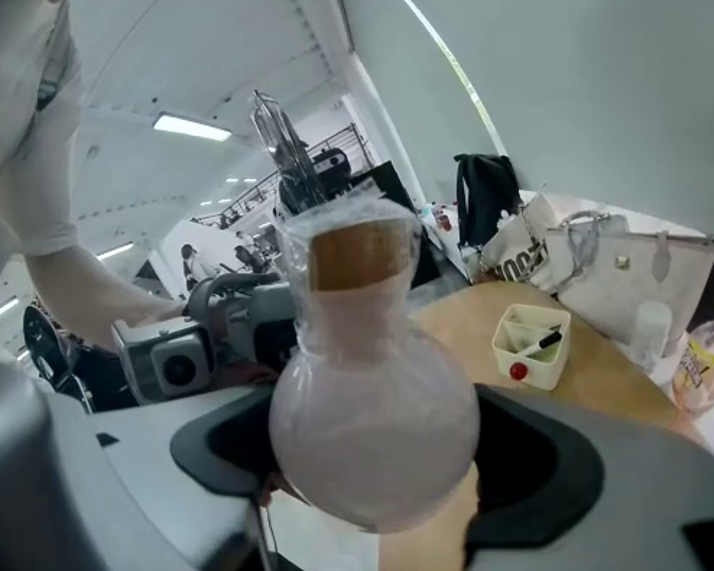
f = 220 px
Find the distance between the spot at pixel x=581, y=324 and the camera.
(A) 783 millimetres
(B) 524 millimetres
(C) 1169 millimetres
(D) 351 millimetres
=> (D)
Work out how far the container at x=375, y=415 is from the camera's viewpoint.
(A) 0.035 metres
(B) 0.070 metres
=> (B)
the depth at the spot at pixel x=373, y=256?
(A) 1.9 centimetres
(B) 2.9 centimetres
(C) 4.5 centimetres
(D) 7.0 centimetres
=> (D)
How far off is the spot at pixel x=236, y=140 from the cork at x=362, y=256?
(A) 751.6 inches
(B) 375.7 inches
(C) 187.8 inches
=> (C)
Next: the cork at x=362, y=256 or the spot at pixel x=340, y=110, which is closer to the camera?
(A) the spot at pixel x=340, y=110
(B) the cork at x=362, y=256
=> (B)
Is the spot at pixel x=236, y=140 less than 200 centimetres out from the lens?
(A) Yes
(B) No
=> (B)
